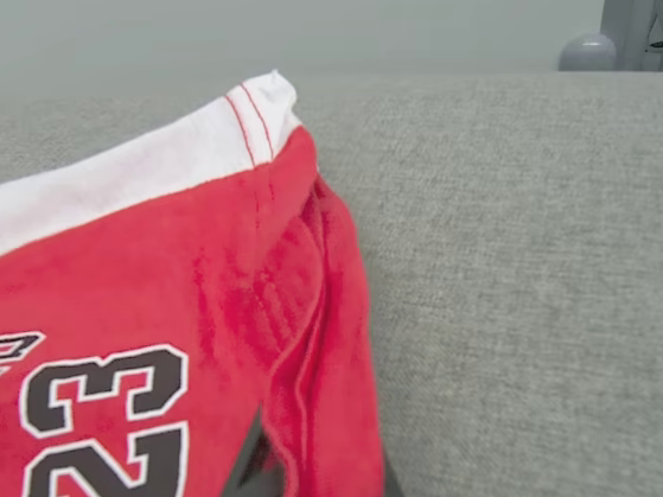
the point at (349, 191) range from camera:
17.1 cm
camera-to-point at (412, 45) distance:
48.3 cm
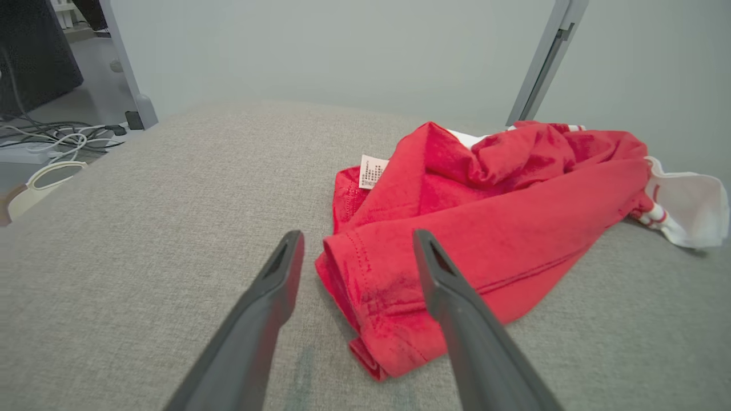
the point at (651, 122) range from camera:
66.8 cm
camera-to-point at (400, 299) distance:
14.3 cm
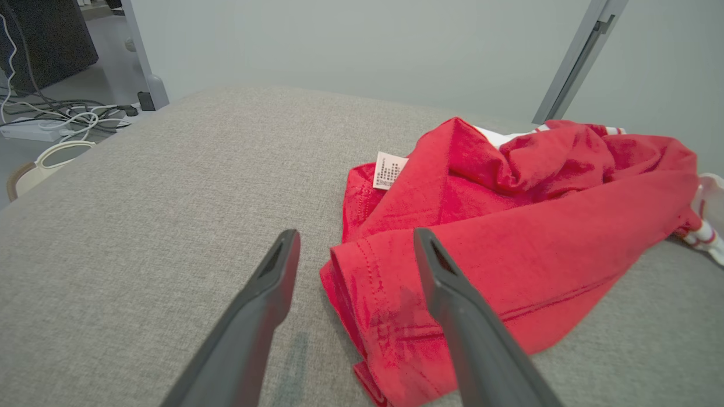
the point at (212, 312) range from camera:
14.9 cm
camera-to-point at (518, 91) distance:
62.6 cm
